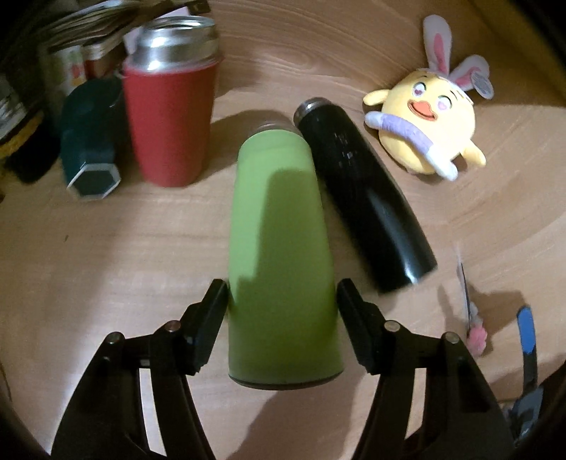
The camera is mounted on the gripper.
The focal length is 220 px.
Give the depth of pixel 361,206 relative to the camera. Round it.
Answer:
Roughly 7 in
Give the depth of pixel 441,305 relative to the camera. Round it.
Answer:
Roughly 9 in
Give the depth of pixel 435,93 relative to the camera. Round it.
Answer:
Roughly 8 in
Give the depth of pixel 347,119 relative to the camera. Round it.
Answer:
Roughly 8 in
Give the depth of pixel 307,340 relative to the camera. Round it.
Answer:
Roughly 4 in
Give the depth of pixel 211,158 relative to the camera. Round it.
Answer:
Roughly 8 in
